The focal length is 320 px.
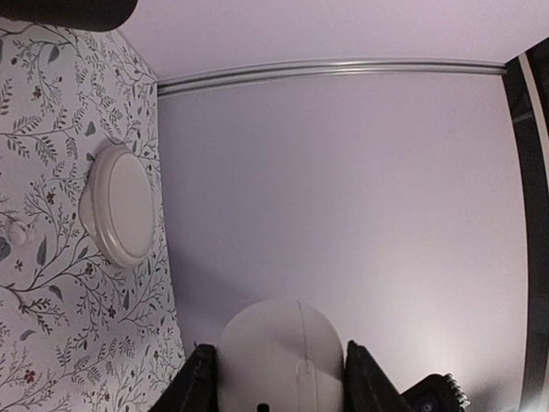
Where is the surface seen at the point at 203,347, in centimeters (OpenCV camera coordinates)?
(-2.2, 4.3, 9.0)

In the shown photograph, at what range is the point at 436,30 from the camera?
1.819 feet

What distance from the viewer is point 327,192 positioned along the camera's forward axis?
70.4 cm

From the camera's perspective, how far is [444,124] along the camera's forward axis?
0.71 m

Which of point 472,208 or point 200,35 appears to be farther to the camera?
point 472,208

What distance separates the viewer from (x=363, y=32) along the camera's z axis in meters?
0.57

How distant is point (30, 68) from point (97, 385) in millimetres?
363

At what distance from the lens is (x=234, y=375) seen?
83 mm

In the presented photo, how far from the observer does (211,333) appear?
0.69 m

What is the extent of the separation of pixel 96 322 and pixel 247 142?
493mm

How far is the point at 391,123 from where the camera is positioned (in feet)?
2.33

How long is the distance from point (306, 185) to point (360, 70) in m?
0.31

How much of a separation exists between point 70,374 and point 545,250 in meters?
2.64

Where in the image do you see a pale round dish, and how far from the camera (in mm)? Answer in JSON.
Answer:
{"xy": [121, 205], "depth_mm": 409}

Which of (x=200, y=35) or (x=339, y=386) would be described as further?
(x=200, y=35)

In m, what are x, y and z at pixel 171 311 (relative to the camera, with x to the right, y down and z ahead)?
(-0.212, 0.218, 0.617)

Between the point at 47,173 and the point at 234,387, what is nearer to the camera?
the point at 234,387

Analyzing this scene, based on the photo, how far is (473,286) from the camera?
69.6 cm
